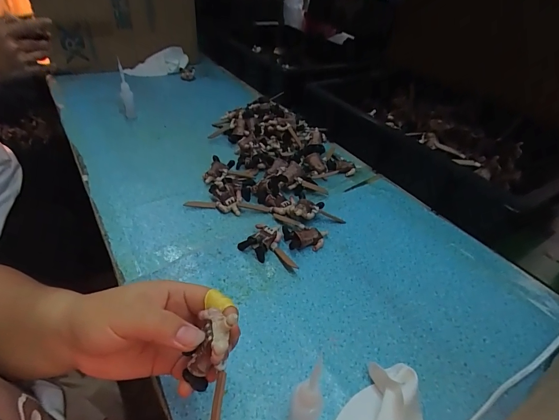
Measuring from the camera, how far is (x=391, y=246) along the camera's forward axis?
0.444 metres

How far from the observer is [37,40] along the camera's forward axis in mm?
539

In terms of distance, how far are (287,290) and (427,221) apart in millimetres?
252

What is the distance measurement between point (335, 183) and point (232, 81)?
0.557 meters

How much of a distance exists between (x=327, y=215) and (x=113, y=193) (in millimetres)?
319

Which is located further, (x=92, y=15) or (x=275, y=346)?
(x=92, y=15)

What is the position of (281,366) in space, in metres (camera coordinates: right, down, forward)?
(0.001, 0.147, 0.314)

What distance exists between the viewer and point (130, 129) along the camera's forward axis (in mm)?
657

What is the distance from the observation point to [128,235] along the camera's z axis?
431 mm

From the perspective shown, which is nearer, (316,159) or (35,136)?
(316,159)

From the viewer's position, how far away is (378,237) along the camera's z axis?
45.7 cm

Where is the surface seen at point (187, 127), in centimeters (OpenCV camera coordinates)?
(-20.1, -17.8, 72.3)

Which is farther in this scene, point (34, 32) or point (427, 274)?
point (34, 32)

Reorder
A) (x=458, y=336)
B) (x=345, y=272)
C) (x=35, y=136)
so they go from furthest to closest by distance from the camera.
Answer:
(x=35, y=136) → (x=345, y=272) → (x=458, y=336)

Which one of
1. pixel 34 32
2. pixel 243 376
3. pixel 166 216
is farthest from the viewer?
pixel 34 32

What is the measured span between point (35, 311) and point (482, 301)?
1.466 ft

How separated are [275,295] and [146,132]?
1.537ft

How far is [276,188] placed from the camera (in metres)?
0.486

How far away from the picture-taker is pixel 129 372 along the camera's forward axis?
0.823 feet

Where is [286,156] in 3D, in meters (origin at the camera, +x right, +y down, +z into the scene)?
(0.012, -0.091, 0.560)

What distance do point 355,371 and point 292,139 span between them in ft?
1.344

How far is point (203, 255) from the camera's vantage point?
41.2 cm

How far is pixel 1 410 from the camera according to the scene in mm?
217
